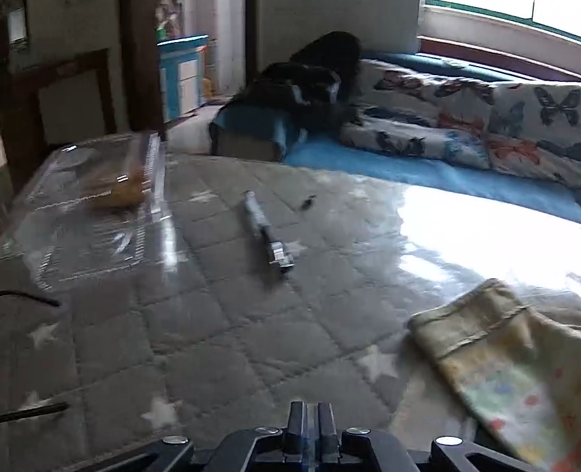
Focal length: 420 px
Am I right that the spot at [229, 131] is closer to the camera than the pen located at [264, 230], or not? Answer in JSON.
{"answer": false}
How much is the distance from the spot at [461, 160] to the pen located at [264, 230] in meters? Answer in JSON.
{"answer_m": 1.38}
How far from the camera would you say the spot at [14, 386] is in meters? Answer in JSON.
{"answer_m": 0.21}
